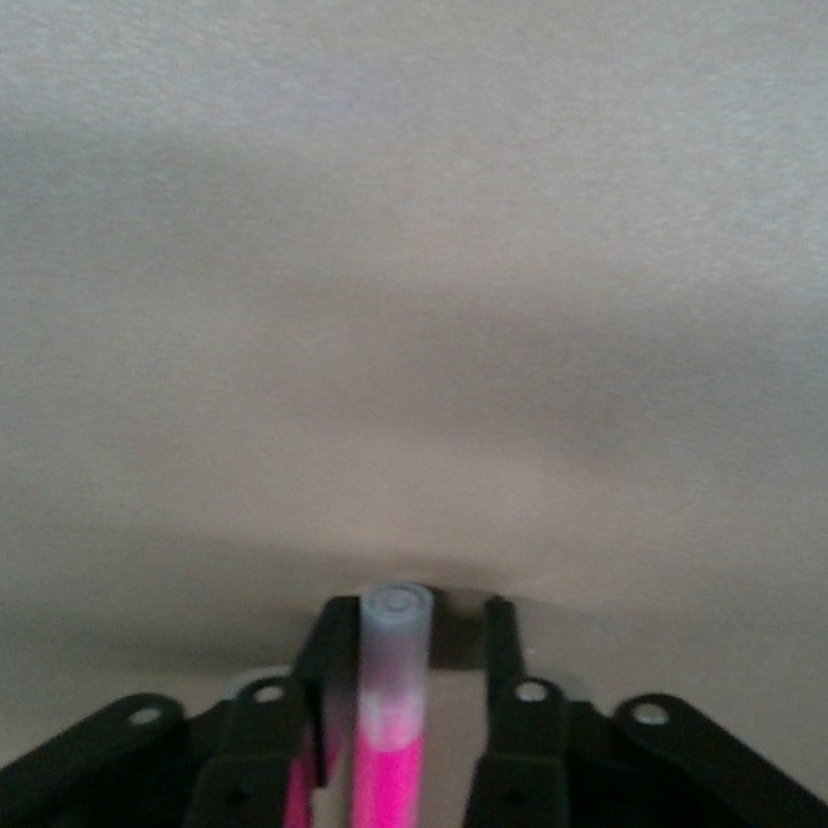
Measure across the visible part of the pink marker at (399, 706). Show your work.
Real size ≈ 1.5 cm
Edge pixels: (357, 705), (426, 708)
Size in the image = √((426 - 357)² + (708 - 705)²) = 69 px
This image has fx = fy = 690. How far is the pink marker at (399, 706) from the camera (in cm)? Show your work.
Distance from the camera = focal length × real size / size in the image = 690 × 1.5 / 69 = 15.0 cm
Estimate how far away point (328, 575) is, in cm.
15.2
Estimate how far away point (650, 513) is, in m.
0.151
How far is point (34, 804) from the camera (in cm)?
9.0
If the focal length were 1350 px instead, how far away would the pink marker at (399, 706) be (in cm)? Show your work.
Distance from the camera = focal length × real size / size in the image = 1350 × 1.5 / 69 = 29.3 cm
